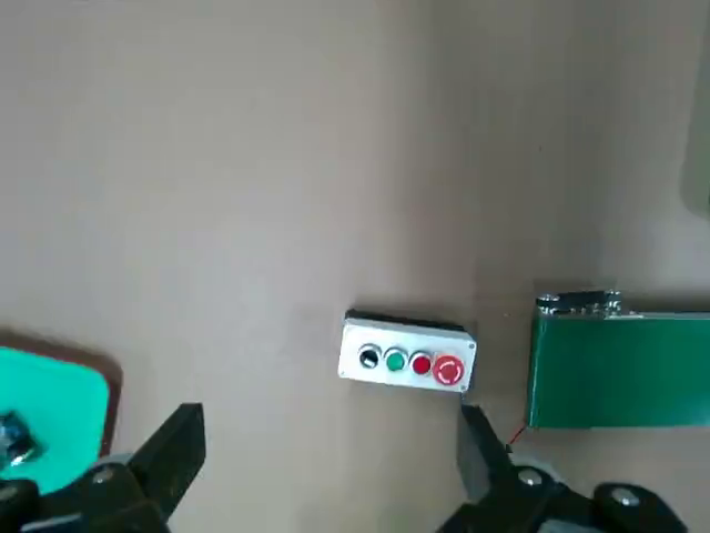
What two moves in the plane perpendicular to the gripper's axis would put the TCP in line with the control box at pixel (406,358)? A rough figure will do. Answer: 6 cm to the right, 10 cm down
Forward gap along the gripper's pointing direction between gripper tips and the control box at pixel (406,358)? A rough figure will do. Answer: approximately 37 cm
